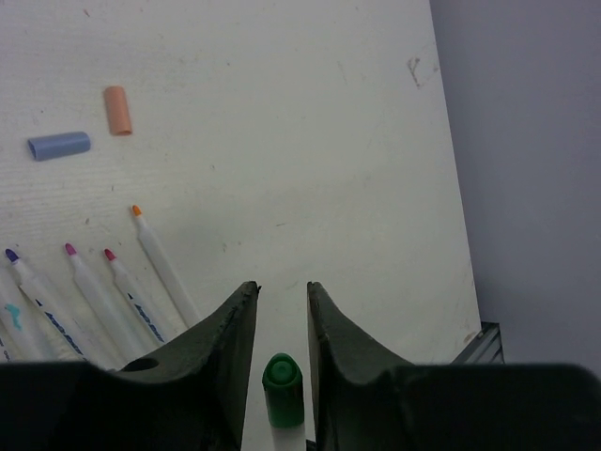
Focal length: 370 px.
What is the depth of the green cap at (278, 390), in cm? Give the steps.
Actual size ≈ 1.2 cm
Edge pixels: (264, 391), (302, 389)
Apparent size = sqrt((302 - 264)^2 + (391 - 389)^2) = 38 px
Distance = focal length * actual size / apparent size = 370 * 1.2 / 38 = 11.7 cm
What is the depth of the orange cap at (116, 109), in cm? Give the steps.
Actual size ≈ 3.2 cm
Edge pixels: (113, 87), (121, 134)
Apparent size = sqrt((121 - 113)^2 + (134 - 87)^2) = 48 px
Distance = focal length * actual size / apparent size = 370 * 3.2 / 48 = 24.7 cm
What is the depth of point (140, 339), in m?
0.246
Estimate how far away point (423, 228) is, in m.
0.521
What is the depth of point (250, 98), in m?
0.327
